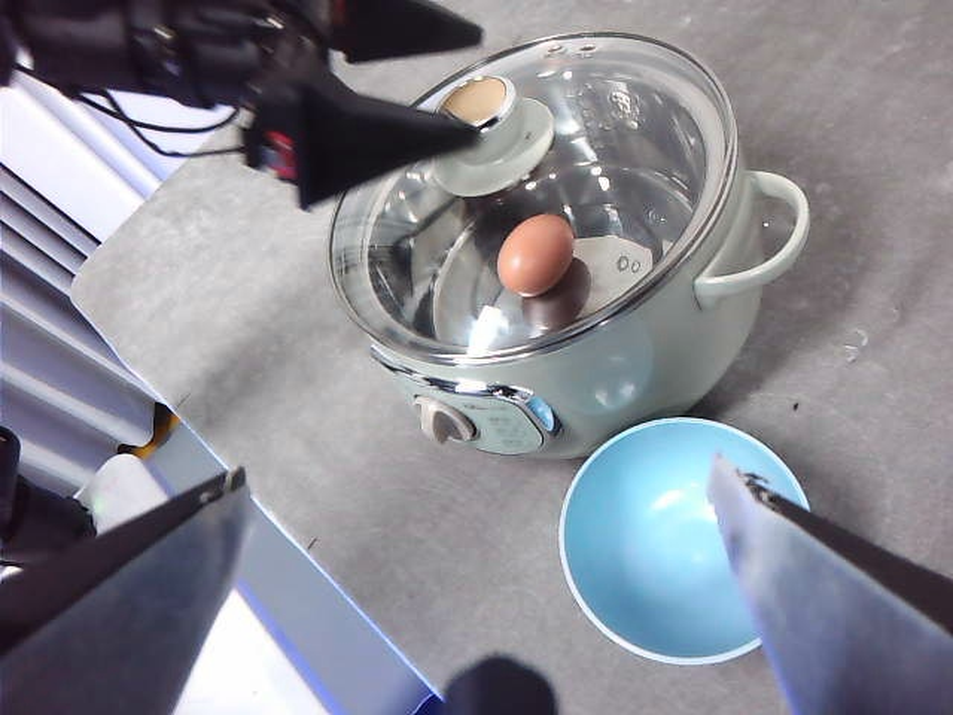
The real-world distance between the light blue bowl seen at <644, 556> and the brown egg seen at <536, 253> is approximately seven inches.
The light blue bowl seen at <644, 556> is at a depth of fifteen inches.
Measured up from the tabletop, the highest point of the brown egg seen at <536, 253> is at four inches.
